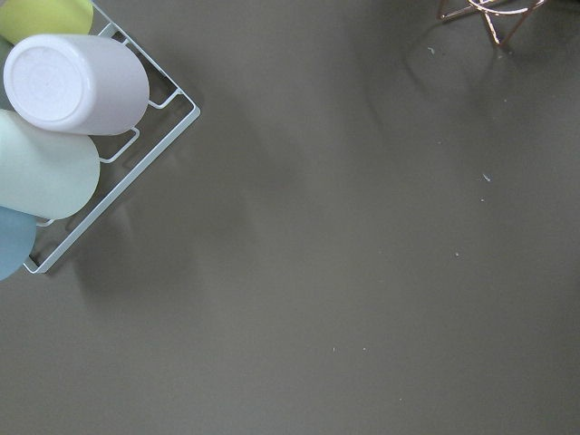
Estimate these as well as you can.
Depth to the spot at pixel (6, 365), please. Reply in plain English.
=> The photo places the spot at pixel (6, 365) at a depth of 16 in.
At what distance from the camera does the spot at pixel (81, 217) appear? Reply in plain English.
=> From the lens, the spot at pixel (81, 217) is about 17 in away.
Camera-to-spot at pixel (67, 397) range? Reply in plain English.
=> From the lens, the spot at pixel (67, 397) is about 16 in away.
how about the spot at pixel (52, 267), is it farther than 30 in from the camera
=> no
